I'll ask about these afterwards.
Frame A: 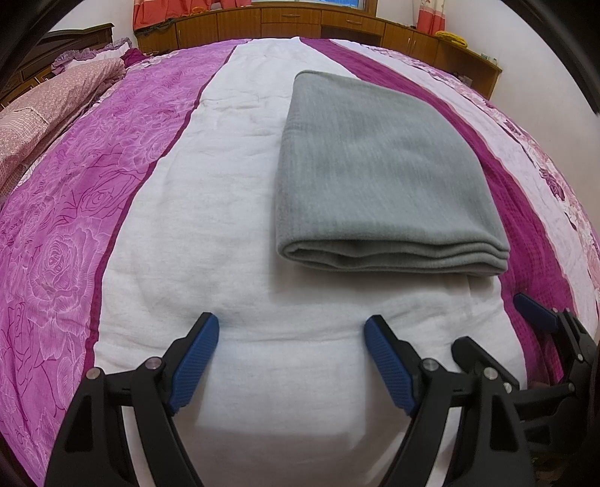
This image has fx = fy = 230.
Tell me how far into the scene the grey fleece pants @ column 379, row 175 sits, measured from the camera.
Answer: 124 millimetres
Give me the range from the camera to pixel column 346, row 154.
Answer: 131 millimetres
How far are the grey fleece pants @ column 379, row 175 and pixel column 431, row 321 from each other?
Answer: 89 millimetres
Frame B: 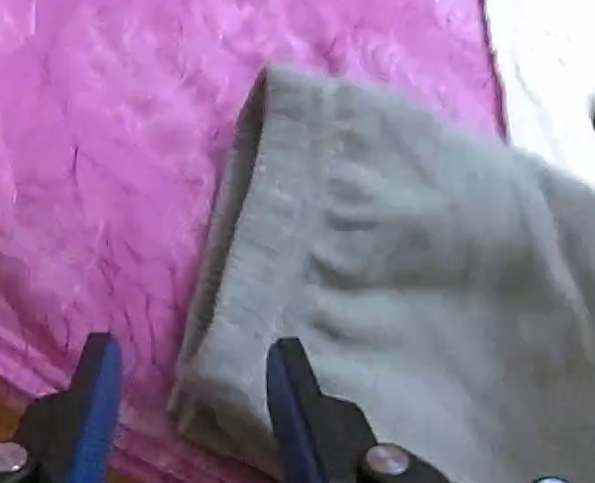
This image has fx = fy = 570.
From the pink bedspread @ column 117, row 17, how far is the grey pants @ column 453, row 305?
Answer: 190 millimetres
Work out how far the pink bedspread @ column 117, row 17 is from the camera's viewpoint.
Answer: 236 millimetres
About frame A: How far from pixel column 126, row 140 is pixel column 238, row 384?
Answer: 302 millimetres
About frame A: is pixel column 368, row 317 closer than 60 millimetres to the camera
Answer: No
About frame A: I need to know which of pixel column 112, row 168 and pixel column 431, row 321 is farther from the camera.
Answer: Pixel column 112, row 168
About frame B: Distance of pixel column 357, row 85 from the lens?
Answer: 209 millimetres
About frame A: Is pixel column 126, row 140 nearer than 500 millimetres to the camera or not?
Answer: Yes
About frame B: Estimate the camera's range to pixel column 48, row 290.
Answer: 162 millimetres
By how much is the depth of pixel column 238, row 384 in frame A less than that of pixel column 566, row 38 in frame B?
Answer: 401 millimetres
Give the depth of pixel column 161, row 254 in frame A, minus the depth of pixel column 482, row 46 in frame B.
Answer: -272 millimetres
